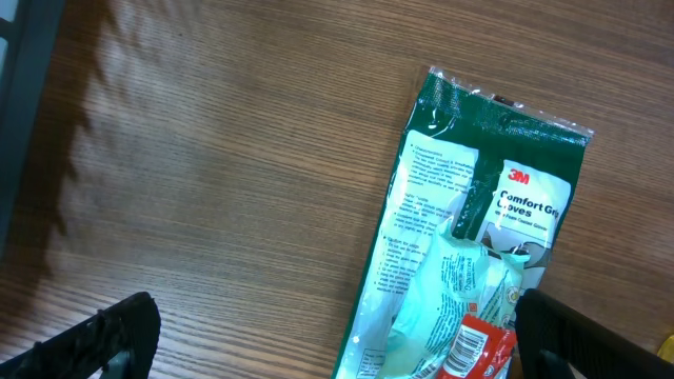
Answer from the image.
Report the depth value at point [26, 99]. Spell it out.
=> two hundred twenty-seven millimetres
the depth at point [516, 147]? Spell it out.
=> two hundred forty-six millimetres
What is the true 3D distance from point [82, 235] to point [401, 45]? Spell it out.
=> two hundred sixty-six millimetres
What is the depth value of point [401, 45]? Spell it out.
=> two hundred forty-nine millimetres
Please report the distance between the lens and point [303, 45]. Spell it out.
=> two hundred forty-five millimetres
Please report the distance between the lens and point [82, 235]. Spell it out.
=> two hundred thirty-nine millimetres
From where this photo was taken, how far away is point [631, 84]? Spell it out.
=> two hundred sixty-two millimetres
